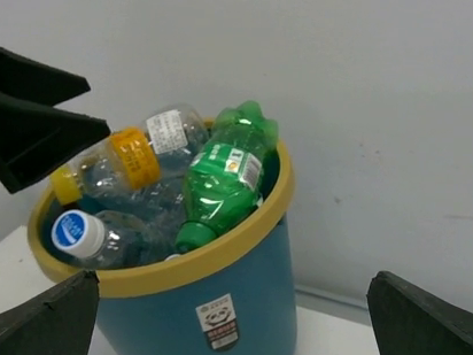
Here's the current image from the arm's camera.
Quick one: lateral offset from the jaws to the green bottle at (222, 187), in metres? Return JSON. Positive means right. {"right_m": -0.011}
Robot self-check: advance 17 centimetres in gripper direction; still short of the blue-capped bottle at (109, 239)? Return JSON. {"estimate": false}
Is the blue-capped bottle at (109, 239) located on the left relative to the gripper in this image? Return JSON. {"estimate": true}
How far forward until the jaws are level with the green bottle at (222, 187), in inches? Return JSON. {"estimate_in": 6.8}
